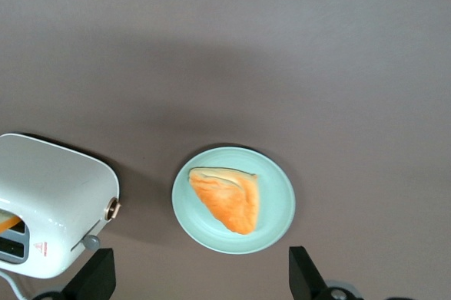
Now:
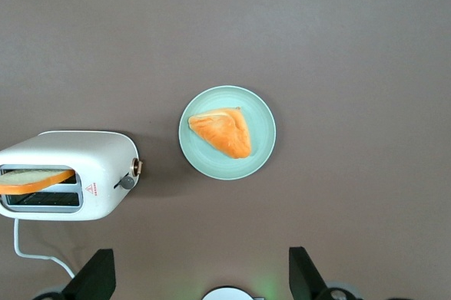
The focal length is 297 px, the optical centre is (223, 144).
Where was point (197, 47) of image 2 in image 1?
[226, 89]
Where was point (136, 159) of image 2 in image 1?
[115, 198]
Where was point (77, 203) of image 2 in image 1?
[21, 254]
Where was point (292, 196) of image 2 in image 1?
[286, 284]
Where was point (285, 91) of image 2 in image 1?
[319, 172]
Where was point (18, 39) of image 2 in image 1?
[0, 11]
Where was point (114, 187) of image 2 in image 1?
[72, 249]
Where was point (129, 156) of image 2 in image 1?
[105, 199]
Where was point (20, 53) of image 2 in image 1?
[0, 29]
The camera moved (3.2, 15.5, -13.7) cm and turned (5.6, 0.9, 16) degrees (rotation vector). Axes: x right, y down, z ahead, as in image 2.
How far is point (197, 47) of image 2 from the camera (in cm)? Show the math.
In image 1: (226, 89)
Lens distortion: small
Without the rotation = (226, 89) rotated by (-5.6, -0.9, -16) degrees = (210, 120)
Disparity in y = 120 - 47 = 73 px
Pixels from centre = 120 - 144 = -24 px
Depth = (focal length * move down - pixels from centre * move ahead) / disparity = (297 * 15.5 - (-24) * (-13.7)) / 73 = (4603.5 - 328.8) / 73 = 4274.7 / 73 = 58.6 cm
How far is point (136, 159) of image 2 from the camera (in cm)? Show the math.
In image 1: (115, 198)
Lens distortion: small
Without the rotation = (115, 198) rotated by (-5.6, -0.9, -16) degrees = (131, 258)
Disparity in y = 258 - 159 = 99 px
Pixels from centre = 258 - 144 = 114 px
Depth = (focal length * move down - pixels from centre * move ahead) / disparity = (297 * 15.5 - 114 * (-13.7)) / 99 = (4603.5 - (-1561.8)) / 99 = 6165.3 / 99 = 62.3 cm
